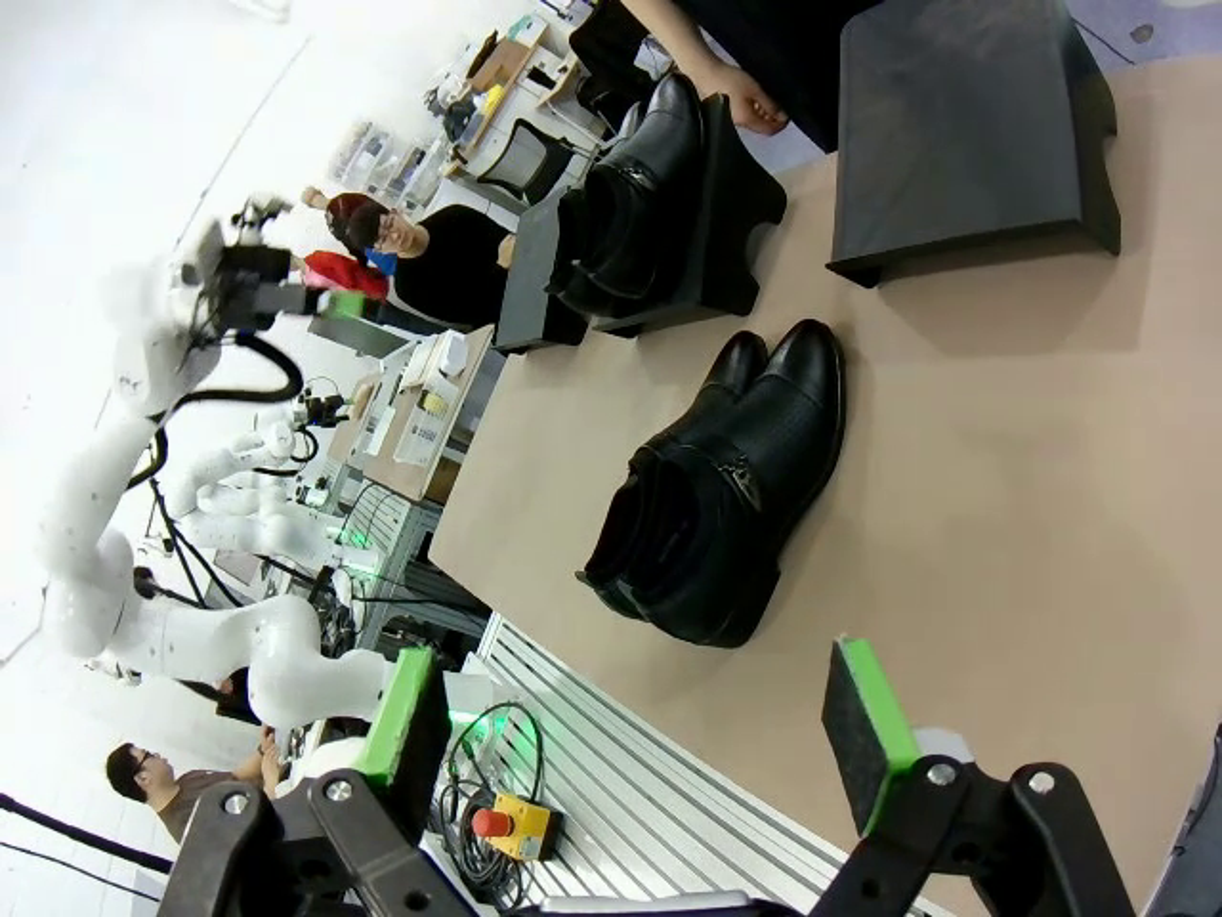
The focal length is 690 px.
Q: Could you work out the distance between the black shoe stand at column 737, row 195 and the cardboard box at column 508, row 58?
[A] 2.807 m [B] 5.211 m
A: [B] 5.211 m
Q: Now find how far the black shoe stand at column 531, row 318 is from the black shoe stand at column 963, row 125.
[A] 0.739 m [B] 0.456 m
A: [A] 0.739 m
